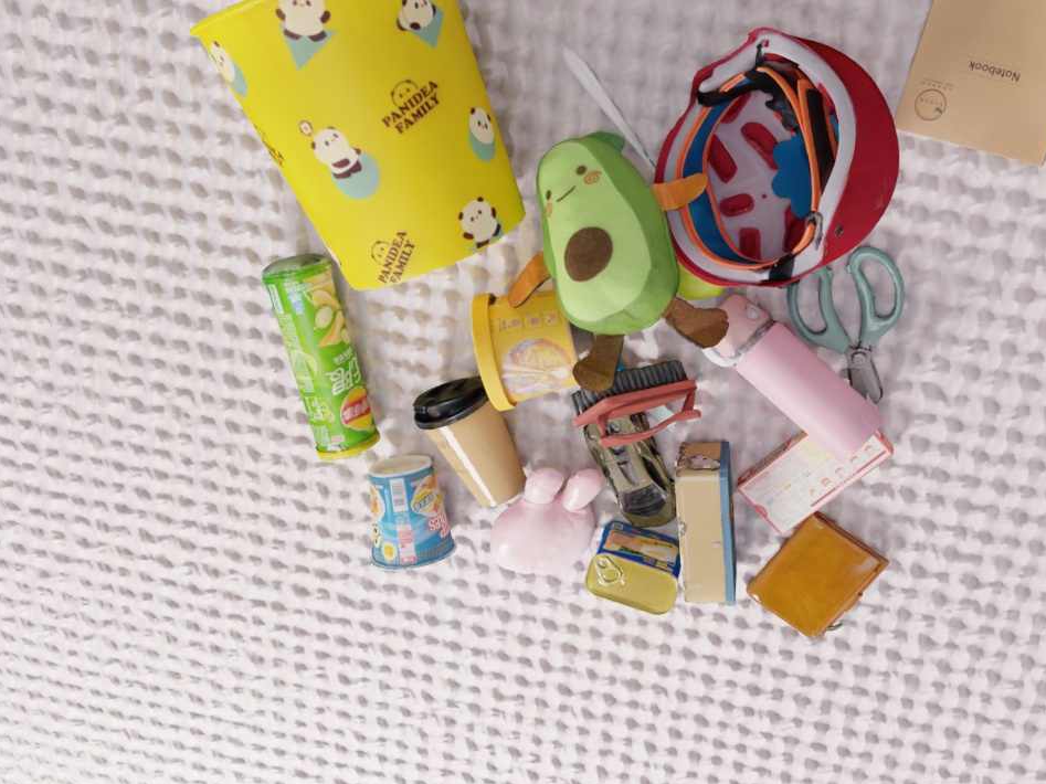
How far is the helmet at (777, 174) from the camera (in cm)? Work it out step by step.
Opposite edges: (775, 29), (775, 287)
Real span across the line of sight: about 23.4 cm
Apparent span = 287 - 29 = 258 px
Focal length: about 1010 px
Distance = focal length * real span / apparent span = 1010 * 23.4 / 258 = 91.6 cm
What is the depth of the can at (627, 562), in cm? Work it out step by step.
Opposite edges: (591, 559), (679, 588)
Real span across the line of sight: about 10.4 cm
Apparent span = sqrt((679 - 591)^2 + (588 - 559)^2) = 93 px
Distance = focal length * real span / apparent span = 1010 * 10.4 / 93 = 112.9 cm
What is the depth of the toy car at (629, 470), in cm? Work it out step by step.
Opposite edges: (613, 420), (657, 527)
Real span across the line of sight: about 12.8 cm
Apparent span = sqrt((657 - 613)^2 + (527 - 420)^2) = 116 px
Distance = focal length * real span / apparent span = 1010 * 12.8 / 116 = 111.4 cm
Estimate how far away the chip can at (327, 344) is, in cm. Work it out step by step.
Opposite edges: (290, 256), (355, 456)
Real span across the line of sight: about 22.7 cm
Apparent span = sqrt((355 - 290)^2 + (456 - 256)^2) = 210 px
Distance = focal length * real span / apparent span = 1010 * 22.7 / 210 = 109.2 cm
